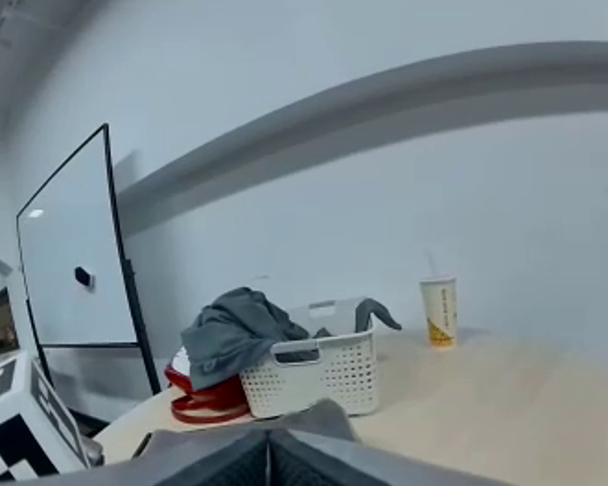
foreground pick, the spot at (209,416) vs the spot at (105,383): the spot at (209,416)
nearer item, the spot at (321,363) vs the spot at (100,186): the spot at (321,363)
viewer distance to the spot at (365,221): 0.88 m
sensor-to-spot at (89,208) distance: 0.96 m
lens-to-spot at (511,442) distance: 0.25 m
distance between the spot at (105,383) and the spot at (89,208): 1.22 m
